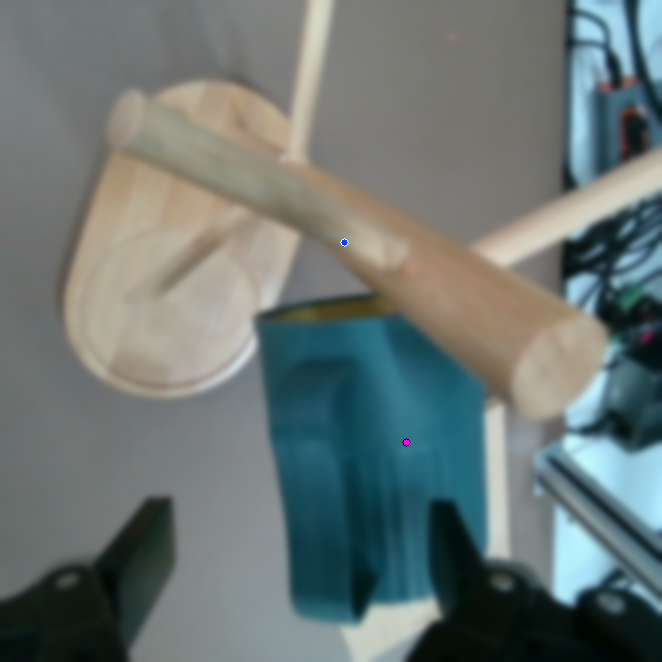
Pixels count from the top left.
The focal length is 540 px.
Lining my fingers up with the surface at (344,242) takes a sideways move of 0.013 meters right.
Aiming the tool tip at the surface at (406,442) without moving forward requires 0.032 meters right and 0.031 meters up.
